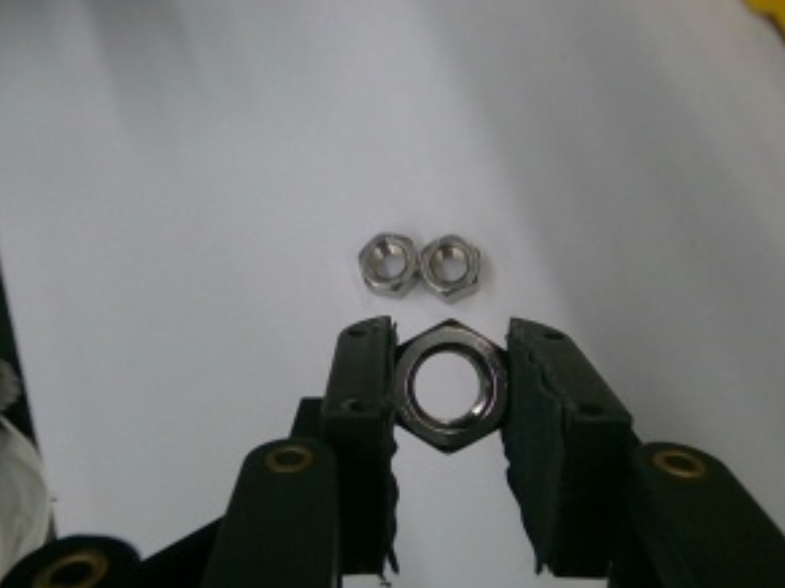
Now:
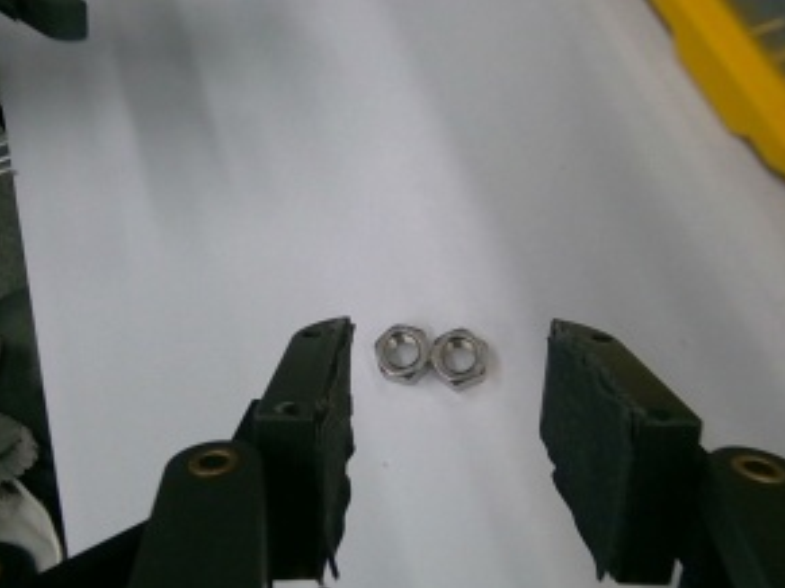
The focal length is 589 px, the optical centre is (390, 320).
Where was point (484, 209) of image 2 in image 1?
[476, 107]
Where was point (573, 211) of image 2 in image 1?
[574, 106]
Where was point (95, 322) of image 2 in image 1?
[64, 243]
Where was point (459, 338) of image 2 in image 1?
[450, 246]
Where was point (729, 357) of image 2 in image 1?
[743, 258]
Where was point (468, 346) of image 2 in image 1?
[459, 255]
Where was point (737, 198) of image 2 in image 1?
[756, 85]
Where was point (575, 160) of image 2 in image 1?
[577, 50]
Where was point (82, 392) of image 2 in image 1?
[53, 317]
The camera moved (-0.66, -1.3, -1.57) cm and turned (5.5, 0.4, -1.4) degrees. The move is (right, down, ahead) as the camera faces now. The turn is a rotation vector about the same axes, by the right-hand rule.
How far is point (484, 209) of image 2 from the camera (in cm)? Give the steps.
Same point in image 1: (476, 107)
Lens distortion: small
With the camera's turn undone = (476, 107) rotated by (-5.5, -0.4, 1.4) degrees = (474, 171)
Disparity in y = 171 - 209 = -38 px
Pixels from centre = 171 - 320 = -149 px
Depth = (focal length × move down - pixels from centre × move ahead) / disparity = (589 × (-1.3) - (-149) × (-1.57)) / (-38) = (-765.7 - 233.93) / (-38) = -999.63 / (-38) = 26.3 cm
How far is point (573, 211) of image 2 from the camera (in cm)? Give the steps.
Same point in image 1: (574, 106)
Lens distortion: small
With the camera's turn undone = (574, 106) rotated by (-5.5, -0.4, 1.4) degrees = (569, 173)
Disparity in y = 173 - 211 = -38 px
Pixels from centre = 173 - 320 = -147 px
Depth = (focal length × move down - pixels from centre × move ahead) / disparity = (589 × (-1.3) - (-147) × (-1.57)) / (-38) = (-765.7 - 230.79) / (-38) = -996.49 / (-38) = 26.2 cm
